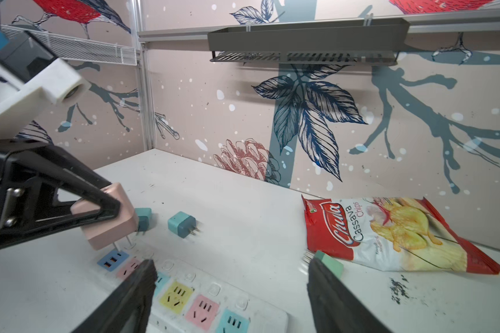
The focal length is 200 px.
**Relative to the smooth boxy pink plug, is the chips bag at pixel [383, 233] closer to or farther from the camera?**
Farther

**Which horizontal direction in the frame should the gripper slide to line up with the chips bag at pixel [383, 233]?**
Right

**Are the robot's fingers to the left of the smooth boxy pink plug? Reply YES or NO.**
NO

